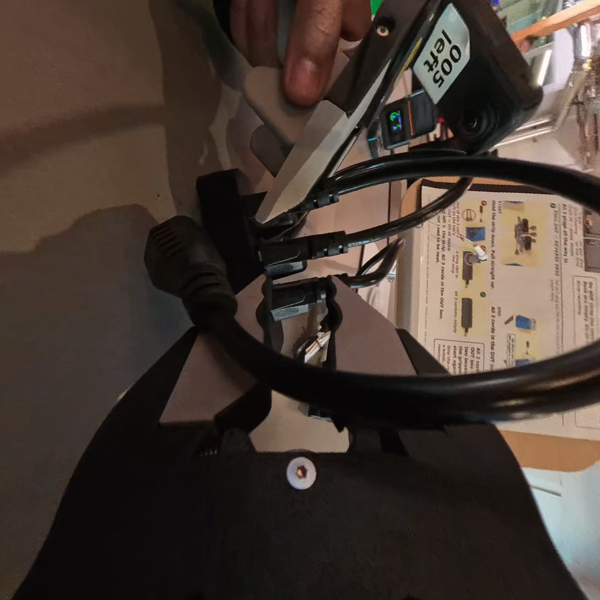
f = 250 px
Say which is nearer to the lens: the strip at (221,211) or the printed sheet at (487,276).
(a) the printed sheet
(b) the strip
(b)
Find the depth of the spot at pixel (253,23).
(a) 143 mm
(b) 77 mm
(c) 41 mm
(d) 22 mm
(a)
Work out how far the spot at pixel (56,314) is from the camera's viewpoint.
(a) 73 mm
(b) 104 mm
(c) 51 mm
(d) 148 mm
(b)
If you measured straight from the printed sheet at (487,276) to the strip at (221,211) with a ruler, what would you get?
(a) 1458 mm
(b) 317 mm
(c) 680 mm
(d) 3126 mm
(b)
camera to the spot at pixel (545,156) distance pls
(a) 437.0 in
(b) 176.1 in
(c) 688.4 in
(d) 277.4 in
(b)
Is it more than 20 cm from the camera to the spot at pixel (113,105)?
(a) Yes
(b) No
(b)
